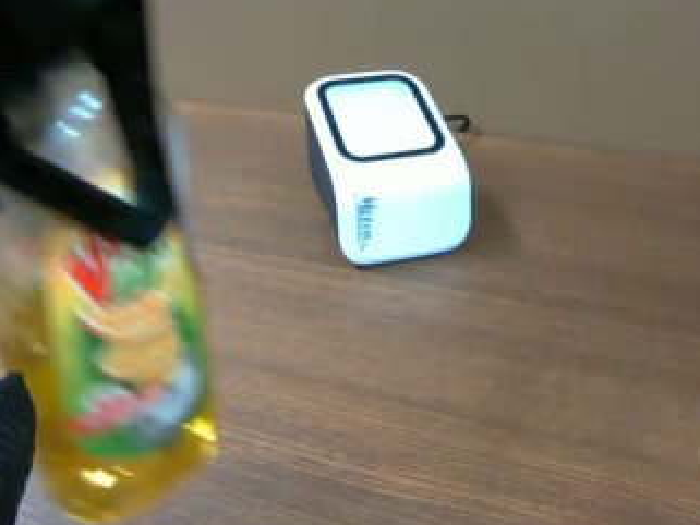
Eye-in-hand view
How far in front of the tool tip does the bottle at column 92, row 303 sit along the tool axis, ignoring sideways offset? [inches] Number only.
3.3
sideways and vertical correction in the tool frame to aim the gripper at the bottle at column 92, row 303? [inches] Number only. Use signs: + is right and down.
(-3.0, 1.7)
